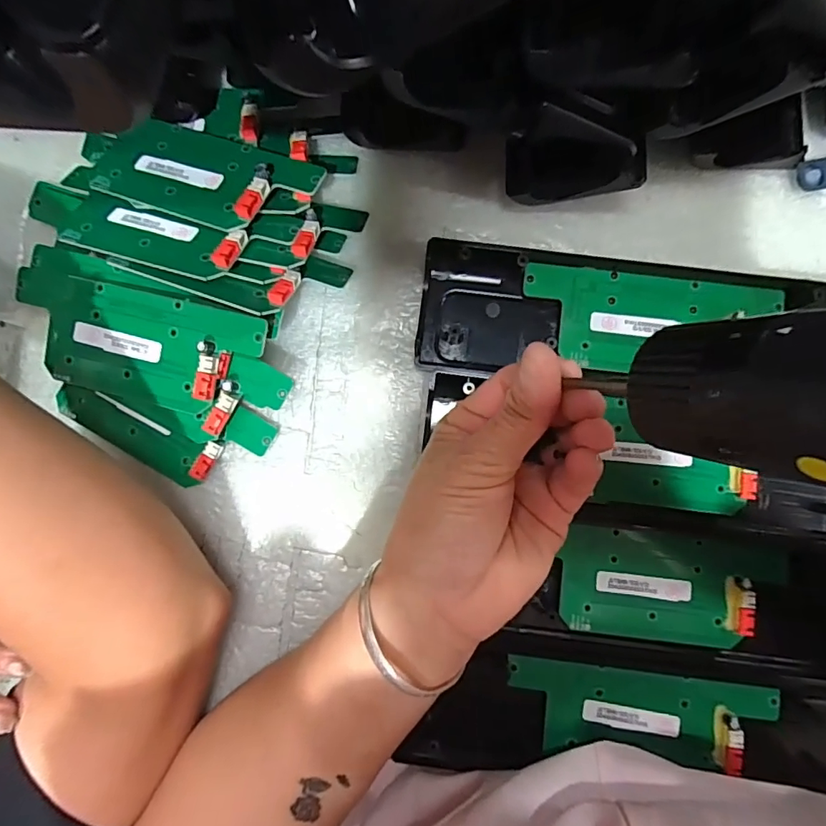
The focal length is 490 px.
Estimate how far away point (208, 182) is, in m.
0.24
